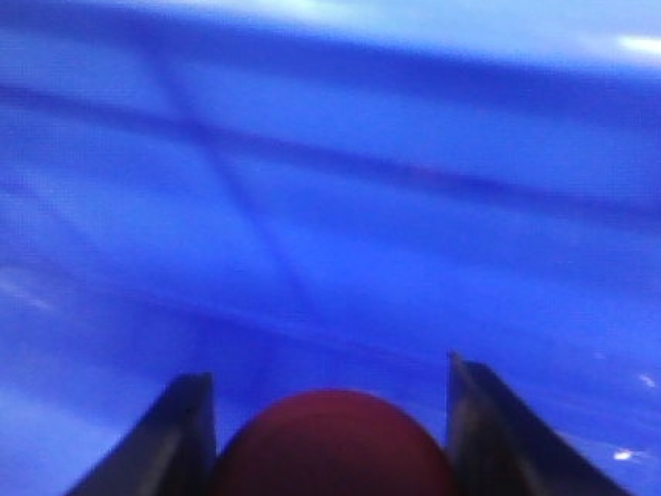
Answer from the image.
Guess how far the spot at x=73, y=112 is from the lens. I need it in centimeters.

14.0

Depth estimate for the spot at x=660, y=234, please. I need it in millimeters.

118

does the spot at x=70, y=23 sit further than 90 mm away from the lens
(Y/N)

Y.

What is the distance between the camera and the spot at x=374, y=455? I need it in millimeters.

93

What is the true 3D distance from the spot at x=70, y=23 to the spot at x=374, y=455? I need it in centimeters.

7.5

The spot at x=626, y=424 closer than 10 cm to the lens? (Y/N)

N.

